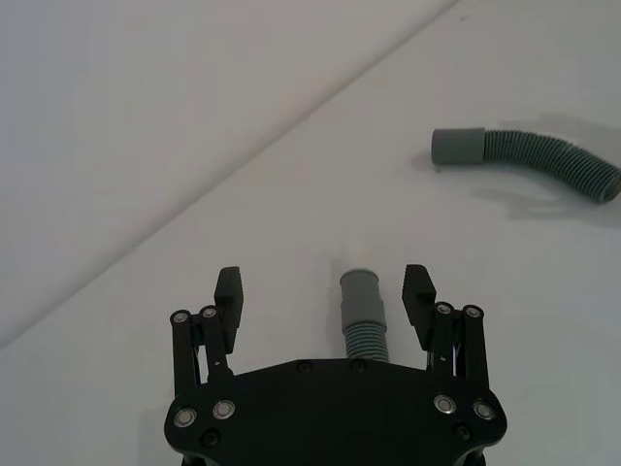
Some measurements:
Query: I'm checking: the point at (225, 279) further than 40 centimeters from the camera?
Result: No.
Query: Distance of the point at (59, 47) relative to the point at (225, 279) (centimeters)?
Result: Just about 21.4 centimeters.
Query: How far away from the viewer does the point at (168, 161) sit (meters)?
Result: 0.345 meters or so.
